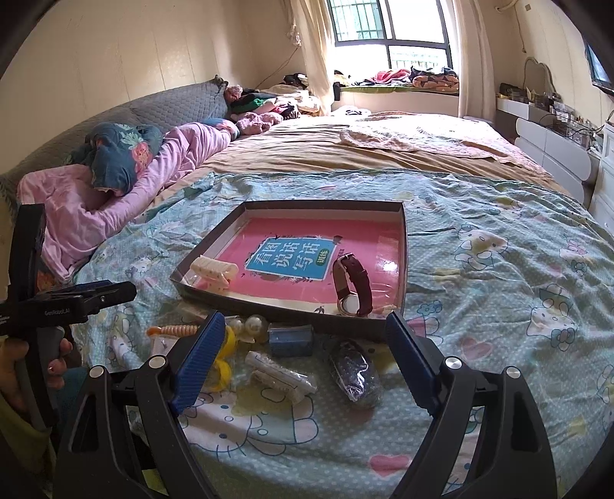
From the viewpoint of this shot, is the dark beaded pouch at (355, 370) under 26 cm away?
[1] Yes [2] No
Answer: 1
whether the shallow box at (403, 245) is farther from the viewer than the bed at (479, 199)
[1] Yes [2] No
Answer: 2
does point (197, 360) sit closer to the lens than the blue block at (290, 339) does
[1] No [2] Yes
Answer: 2
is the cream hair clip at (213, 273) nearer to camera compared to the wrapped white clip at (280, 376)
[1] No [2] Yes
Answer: 1
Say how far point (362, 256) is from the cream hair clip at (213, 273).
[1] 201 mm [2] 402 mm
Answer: 1
